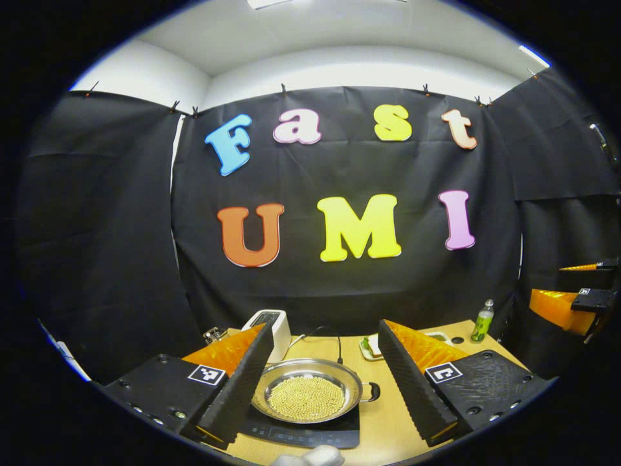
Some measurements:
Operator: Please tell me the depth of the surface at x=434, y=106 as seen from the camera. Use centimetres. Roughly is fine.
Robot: 69 cm.
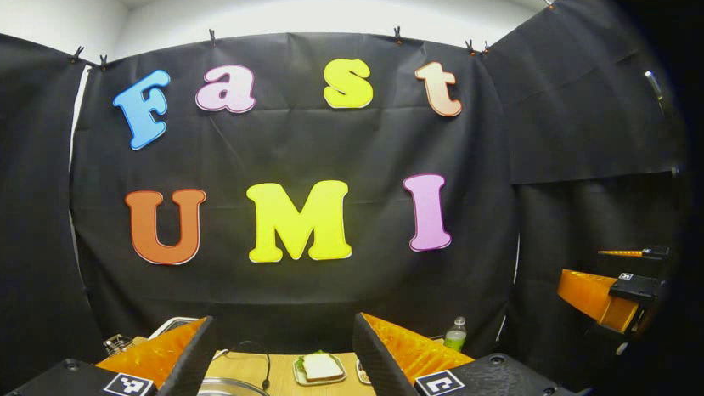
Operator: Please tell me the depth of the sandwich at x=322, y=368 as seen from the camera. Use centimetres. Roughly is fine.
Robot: 59 cm.
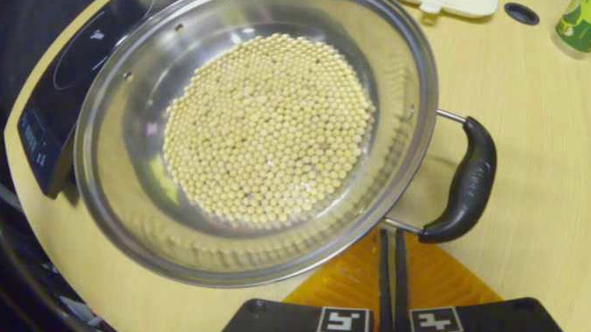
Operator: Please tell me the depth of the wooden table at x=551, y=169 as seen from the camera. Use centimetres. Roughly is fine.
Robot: 16 cm.
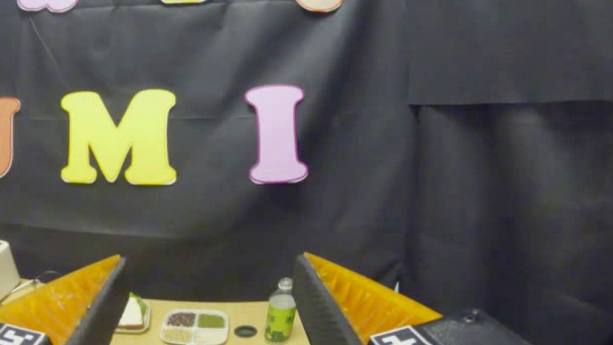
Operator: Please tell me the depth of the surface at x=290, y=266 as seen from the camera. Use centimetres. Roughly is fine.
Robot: 100 cm.
